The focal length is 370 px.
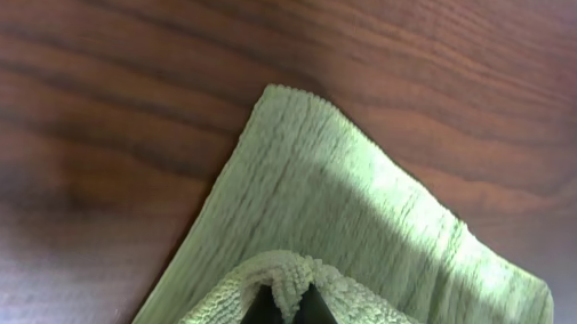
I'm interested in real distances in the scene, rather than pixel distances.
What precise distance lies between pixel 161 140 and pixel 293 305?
2.87 inches

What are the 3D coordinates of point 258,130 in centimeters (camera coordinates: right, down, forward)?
(-1.2, -1.2, 14.2)

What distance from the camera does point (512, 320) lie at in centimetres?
25.7

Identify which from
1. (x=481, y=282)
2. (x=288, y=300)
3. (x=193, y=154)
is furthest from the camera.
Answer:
(x=481, y=282)

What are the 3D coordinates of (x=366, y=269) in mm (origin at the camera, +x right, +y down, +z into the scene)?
(38, 53, 181)

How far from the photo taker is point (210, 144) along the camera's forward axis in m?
0.133

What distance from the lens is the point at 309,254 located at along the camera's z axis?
0.527 feet

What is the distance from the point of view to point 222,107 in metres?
0.134

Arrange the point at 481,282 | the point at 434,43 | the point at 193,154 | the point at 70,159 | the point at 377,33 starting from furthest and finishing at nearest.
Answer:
the point at 481,282 > the point at 434,43 > the point at 377,33 > the point at 193,154 > the point at 70,159

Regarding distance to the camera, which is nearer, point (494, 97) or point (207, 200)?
point (207, 200)

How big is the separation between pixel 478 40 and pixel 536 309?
0.201 metres

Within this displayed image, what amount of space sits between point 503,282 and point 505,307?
19mm

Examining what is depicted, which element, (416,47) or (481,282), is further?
(481,282)

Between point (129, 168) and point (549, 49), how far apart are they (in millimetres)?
276

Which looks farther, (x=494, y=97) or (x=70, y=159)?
(x=494, y=97)

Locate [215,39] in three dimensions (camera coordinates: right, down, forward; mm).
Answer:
(-26, -43, 130)

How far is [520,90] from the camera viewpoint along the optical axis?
0.240 m

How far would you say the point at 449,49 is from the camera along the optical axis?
198 millimetres

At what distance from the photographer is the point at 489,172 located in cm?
23.1

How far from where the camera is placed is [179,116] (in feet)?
0.414

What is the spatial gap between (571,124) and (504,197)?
0.327ft

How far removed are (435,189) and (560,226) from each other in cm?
16.5

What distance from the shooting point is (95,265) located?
11.6cm
